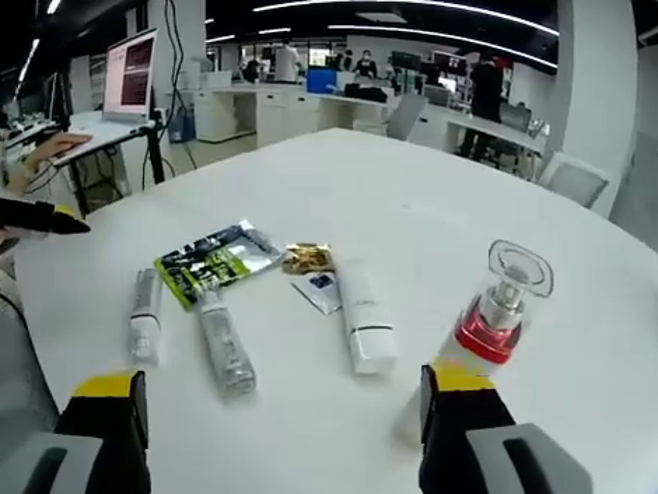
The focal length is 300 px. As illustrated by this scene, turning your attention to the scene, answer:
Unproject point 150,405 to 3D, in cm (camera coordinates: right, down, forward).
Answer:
(-14.8, 14.0, 19.6)

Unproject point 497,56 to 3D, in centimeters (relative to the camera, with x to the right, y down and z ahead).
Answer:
(345.8, -359.0, 418.3)

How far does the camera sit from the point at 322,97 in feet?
8.152

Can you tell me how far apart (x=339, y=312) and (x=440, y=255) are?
7.95 inches

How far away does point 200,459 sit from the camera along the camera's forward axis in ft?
0.549

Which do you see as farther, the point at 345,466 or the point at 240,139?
the point at 240,139

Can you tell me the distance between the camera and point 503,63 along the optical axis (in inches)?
165.35

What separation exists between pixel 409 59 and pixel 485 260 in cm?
546.3

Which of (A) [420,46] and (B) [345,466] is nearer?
(B) [345,466]

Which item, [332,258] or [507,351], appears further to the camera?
[332,258]

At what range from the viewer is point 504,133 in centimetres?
217.3

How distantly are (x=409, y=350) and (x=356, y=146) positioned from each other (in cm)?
77.4

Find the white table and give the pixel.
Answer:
(567, 367)

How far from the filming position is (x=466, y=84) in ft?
13.172

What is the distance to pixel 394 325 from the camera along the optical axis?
310 mm

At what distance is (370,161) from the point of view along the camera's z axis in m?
0.792

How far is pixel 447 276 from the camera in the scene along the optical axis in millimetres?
390

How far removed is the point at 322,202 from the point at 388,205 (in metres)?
0.127
